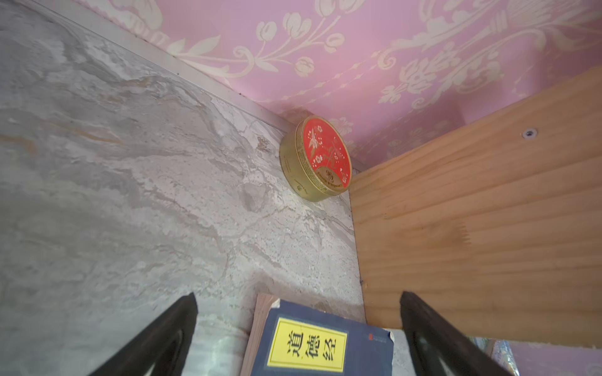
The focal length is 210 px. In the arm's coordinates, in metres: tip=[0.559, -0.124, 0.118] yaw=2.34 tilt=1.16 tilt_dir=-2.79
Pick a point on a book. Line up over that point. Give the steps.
Book: pixel (302, 341)
Going straight down, the gripper lands at: (208, 309)
Gap right in the image ≈ 0.085 m
Gap up in the image ≈ -0.022 m
Image right, in the arm's axes = (cos(yaw), sin(yaw)) = (cos(2.34), sin(2.34)) = (-0.696, 0.718)
Image up, in the arm's axes = (-sin(yaw), cos(yaw)) = (-0.718, -0.696)
Move = gap right * image right + gap up * image up = 0.085 * (-0.696, 0.718) + (-0.022) * (-0.718, -0.696) = (-0.043, 0.076) m
Target = tip + move = (0.559, -0.124) + (-0.043, 0.076) = (0.516, -0.048) m
Length of the move = sqrt((-0.043)^2 + 0.076^2) = 0.087 m
Already lined up (within 0.02 m)? 0.087 >= 0.02, so no
